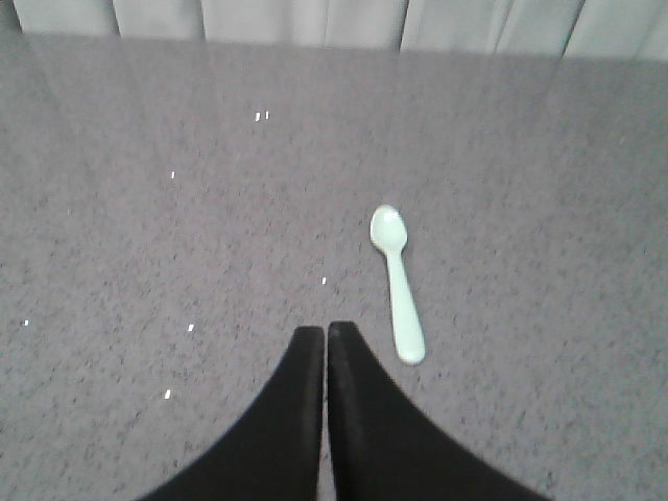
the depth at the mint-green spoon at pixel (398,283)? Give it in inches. about 16.8 inches
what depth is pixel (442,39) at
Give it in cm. about 71.9 centimeters
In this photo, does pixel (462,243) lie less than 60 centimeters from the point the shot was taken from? yes
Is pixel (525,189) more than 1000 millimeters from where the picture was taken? no
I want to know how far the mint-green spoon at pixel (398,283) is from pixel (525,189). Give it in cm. about 19.5 centimeters
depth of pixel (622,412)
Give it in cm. about 36.9 centimeters
